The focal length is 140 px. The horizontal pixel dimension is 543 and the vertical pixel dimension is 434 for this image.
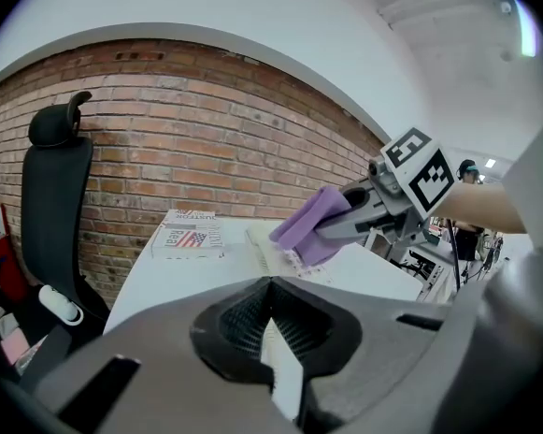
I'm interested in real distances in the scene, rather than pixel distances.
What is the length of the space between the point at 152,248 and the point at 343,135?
1014 millimetres

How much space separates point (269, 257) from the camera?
268mm

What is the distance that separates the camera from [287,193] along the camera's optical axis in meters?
0.69

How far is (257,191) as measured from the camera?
62.3 cm

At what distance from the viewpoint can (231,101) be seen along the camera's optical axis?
1.449 feet

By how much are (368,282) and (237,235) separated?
1.427 ft

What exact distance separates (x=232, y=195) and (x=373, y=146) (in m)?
1.10

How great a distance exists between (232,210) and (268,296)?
536mm

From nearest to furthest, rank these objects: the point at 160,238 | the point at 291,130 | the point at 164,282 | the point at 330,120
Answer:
the point at 164,282, the point at 160,238, the point at 291,130, the point at 330,120

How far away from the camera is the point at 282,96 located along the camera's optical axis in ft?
1.68

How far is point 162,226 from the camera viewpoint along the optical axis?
33.1 centimetres

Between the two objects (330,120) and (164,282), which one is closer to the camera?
(164,282)

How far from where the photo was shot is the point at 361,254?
504 mm

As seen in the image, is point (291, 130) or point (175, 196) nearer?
point (175, 196)

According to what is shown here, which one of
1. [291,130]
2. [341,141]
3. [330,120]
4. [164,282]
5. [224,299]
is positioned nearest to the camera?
[224,299]

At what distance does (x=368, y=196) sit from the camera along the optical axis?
0.558 ft

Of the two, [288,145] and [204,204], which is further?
[288,145]

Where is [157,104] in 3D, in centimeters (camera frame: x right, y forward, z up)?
(-41.3, 33.3, 40.3)

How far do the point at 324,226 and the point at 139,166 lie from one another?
62.4cm

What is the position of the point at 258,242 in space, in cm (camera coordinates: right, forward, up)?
(-2.8, 29.9, -5.5)

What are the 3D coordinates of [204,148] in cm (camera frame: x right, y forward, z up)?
(-25.5, 46.9, 25.9)

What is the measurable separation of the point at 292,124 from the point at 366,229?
1.996 ft

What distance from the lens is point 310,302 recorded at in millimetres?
69
